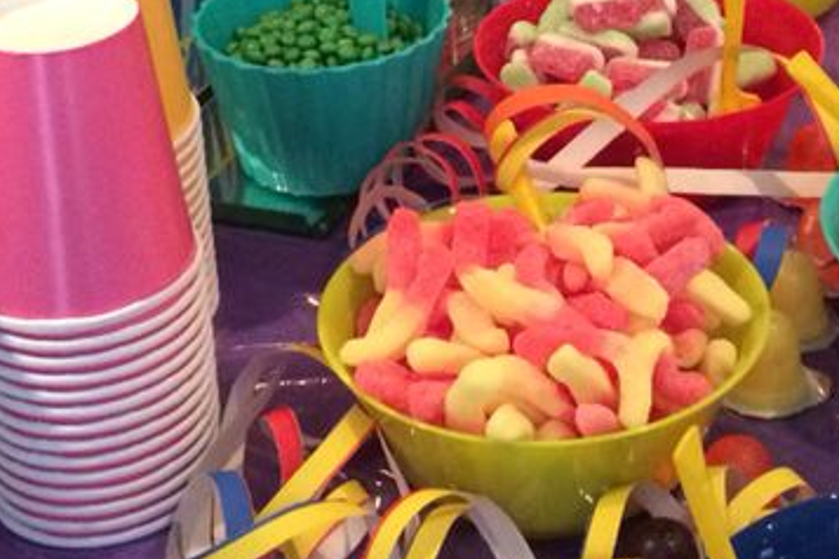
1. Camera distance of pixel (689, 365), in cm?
~102.6 cm
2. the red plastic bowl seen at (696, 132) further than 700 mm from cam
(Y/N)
Y
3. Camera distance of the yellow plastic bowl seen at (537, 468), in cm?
~99.0 cm
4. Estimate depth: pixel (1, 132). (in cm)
~97.7 cm
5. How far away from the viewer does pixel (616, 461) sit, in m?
~0.990 m
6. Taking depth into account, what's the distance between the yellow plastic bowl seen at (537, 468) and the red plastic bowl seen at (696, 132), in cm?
~24.6 cm
